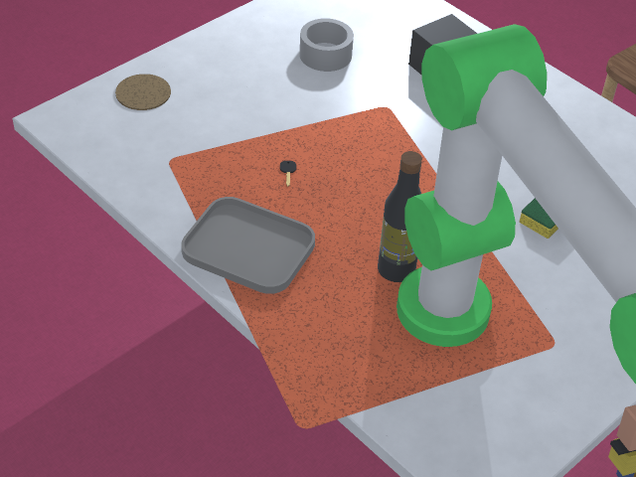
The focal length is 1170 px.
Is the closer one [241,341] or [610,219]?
[610,219]

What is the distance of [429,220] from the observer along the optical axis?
5.149ft

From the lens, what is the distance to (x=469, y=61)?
4.546ft

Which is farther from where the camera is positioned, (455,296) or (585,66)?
(585,66)

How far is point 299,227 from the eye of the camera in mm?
1859

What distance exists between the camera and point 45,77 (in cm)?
321.6

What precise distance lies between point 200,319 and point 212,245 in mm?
835

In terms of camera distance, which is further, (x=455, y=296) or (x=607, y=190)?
(x=455, y=296)

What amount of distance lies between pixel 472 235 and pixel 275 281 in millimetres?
353

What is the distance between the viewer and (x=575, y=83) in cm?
215.9

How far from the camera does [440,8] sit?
90.85 inches

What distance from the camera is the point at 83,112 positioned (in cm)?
204.3

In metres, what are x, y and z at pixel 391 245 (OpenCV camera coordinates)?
(0.109, 0.011, 1.746)

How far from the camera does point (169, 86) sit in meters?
2.096

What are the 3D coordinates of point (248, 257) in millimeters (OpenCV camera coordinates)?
(-108, 30, 1816)

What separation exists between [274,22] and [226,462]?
890 millimetres

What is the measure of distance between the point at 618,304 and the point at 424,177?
765 millimetres
